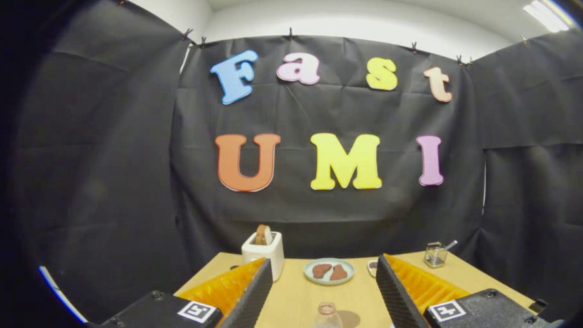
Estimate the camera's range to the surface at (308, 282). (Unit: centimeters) Around 66.8 centimeters.
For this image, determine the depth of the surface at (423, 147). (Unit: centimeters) Estimated at 96.4 centimeters.
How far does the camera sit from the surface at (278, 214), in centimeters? Maybe 96.5 centimeters.
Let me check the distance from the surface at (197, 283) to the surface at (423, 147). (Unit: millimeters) Straight line: 1264 millimeters.
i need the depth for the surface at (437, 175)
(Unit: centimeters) Roughly 94.2 centimeters from the viewpoint.
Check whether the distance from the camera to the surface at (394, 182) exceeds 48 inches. No
